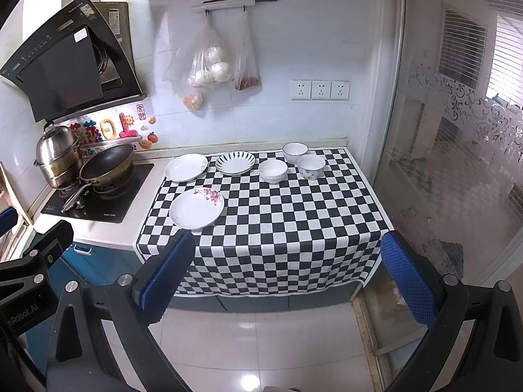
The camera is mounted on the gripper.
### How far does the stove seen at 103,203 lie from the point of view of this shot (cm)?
Maybe 71.3 centimetres.

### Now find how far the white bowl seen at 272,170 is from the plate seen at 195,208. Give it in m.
About 0.342 metres.

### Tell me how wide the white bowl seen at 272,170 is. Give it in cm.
About 11.5 centimetres across.

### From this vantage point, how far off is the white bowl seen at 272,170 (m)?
Looks like 0.914 metres.

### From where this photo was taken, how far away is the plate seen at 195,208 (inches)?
The camera is 29.3 inches from the plate seen at 195,208.

